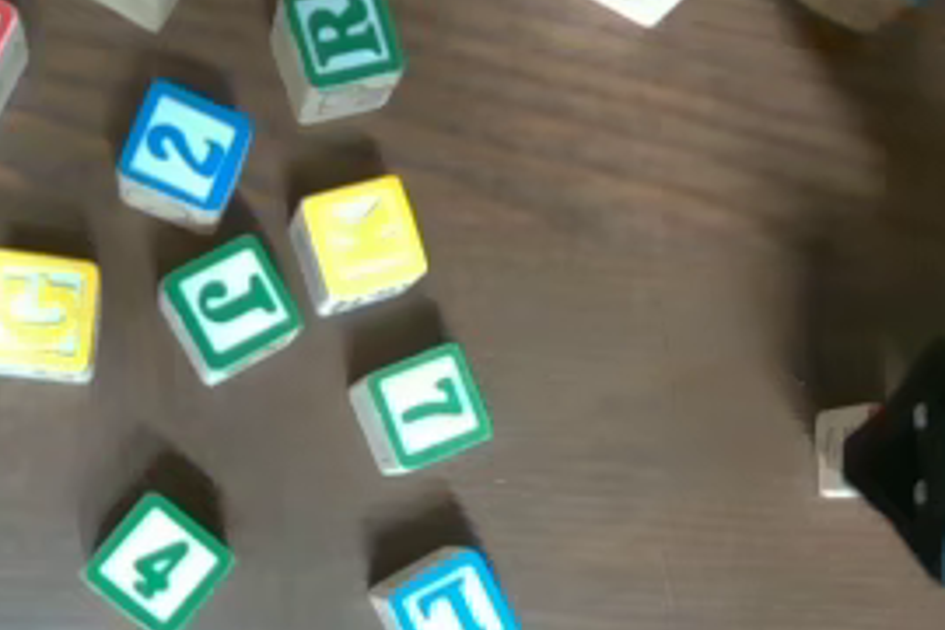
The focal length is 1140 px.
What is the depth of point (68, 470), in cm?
33.1
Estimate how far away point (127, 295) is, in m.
0.338
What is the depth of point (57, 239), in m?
0.334
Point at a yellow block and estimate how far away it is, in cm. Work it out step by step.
Pixel: (36, 316)
Opposite edges: (29, 374), (44, 256)
Size in the image = √((44 − 29)² + (374 − 256)²) = 119 px
Physical size ≈ 3.2 cm
Depth = focal length × physical size ÷ size in the image = 1140 × 3.2 ÷ 119 = 30.7 cm
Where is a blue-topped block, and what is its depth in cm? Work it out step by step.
Pixel: (194, 134)
Opposite edges: (159, 214), (208, 102)
Size in the image = √((208 − 159)² + (214 − 102)²) = 122 px
Physical size ≈ 3.4 cm
Depth = focal length × physical size ÷ size in the image = 1140 × 3.4 ÷ 122 = 31.8 cm
